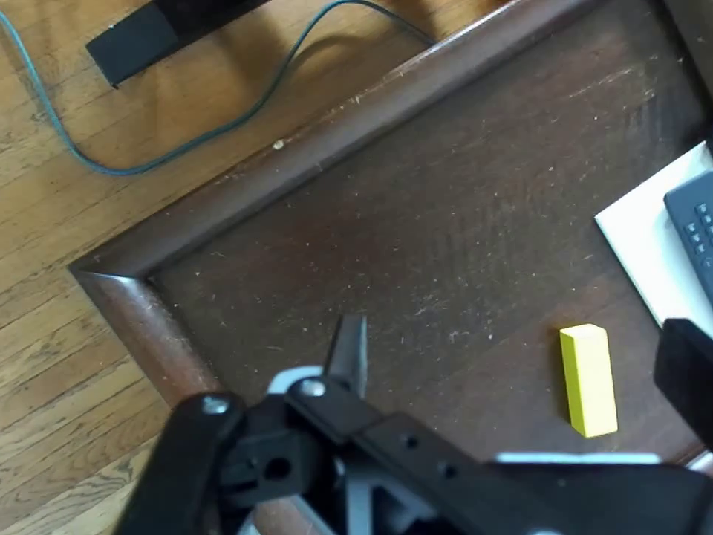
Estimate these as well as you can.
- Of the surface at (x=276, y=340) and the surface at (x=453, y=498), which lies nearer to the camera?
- The surface at (x=453, y=498).
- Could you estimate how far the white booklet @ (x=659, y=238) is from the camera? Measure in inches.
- About 16.6 inches.
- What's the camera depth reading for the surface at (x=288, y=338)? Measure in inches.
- About 16.2 inches.
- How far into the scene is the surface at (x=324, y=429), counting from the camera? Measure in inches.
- About 4.0 inches.
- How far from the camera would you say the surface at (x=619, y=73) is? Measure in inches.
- About 16.3 inches.
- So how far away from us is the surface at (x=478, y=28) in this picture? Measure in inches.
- About 15.1 inches.
